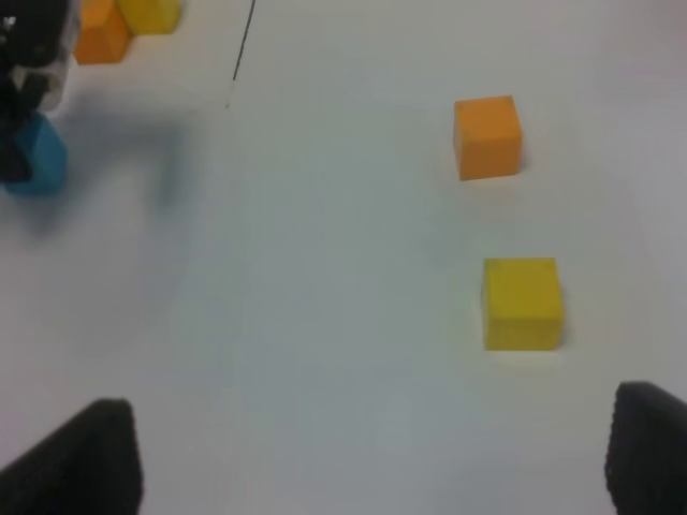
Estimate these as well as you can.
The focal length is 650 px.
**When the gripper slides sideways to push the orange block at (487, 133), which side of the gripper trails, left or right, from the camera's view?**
left

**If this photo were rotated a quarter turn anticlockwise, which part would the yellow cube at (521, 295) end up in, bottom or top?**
top

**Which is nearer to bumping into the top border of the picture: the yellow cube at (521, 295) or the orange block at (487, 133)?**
the orange block

